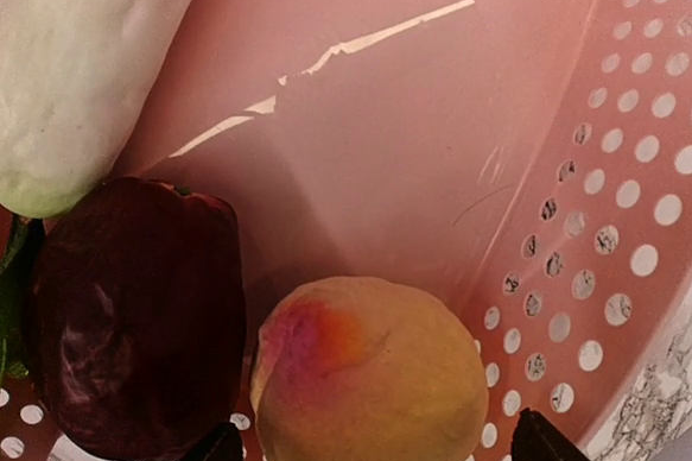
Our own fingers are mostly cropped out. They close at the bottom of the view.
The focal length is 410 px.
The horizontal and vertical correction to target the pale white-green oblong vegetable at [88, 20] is 6.8cm left and 10.2cm up.
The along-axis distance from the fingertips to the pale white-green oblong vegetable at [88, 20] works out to 2.6cm.
